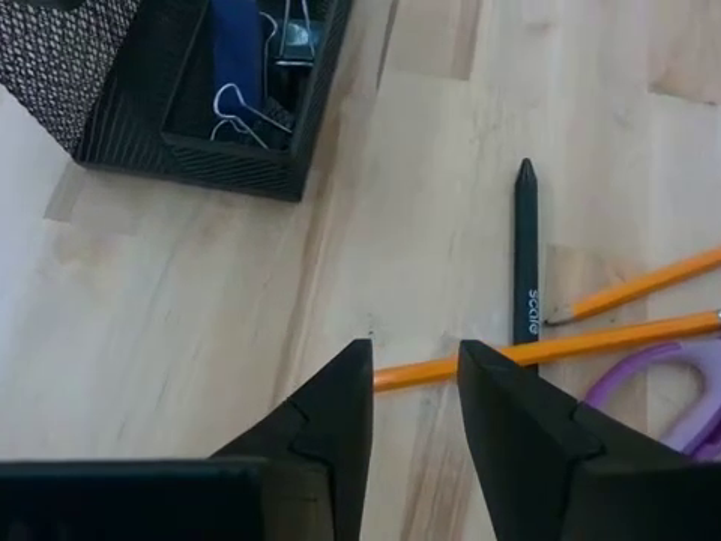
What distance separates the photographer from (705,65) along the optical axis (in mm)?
242

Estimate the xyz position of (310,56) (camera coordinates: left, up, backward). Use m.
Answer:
(0.022, 0.094, -0.215)

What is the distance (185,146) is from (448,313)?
123mm

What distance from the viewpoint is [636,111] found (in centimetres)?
23.1

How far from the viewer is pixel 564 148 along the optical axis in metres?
0.224

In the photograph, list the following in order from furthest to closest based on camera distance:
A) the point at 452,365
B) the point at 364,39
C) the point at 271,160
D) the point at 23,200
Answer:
the point at 364,39
the point at 23,200
the point at 271,160
the point at 452,365

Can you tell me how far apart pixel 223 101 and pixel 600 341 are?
18.0 centimetres

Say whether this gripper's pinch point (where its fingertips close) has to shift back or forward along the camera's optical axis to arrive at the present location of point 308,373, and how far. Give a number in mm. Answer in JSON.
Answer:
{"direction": "forward", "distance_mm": 80}

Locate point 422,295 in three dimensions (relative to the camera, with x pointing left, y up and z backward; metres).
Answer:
(-0.026, -0.010, -0.200)

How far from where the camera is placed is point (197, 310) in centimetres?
19.8

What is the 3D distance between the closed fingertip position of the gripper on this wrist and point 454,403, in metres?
0.085

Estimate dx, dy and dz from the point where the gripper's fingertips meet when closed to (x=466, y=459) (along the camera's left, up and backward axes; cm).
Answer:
(-2.6, -4.9, -6.9)

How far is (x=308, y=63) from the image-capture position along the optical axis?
214 mm

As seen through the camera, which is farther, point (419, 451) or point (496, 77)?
point (496, 77)

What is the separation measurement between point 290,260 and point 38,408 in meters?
0.110

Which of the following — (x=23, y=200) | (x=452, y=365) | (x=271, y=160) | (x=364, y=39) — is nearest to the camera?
(x=452, y=365)

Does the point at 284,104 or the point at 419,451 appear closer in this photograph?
the point at 419,451

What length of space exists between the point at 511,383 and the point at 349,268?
129mm

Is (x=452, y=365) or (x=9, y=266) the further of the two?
(x=9, y=266)

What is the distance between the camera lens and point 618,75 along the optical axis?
0.239 meters

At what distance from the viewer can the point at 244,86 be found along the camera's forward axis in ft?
0.681

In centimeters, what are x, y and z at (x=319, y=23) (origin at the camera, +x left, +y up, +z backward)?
(1.9, 11.4, -22.5)

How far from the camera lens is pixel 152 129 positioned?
21.7 cm

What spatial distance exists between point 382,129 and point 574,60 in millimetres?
107

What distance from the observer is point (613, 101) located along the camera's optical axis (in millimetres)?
234

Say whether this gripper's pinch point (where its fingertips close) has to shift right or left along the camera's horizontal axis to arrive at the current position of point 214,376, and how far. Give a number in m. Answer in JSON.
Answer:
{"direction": "left", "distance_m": 0.070}
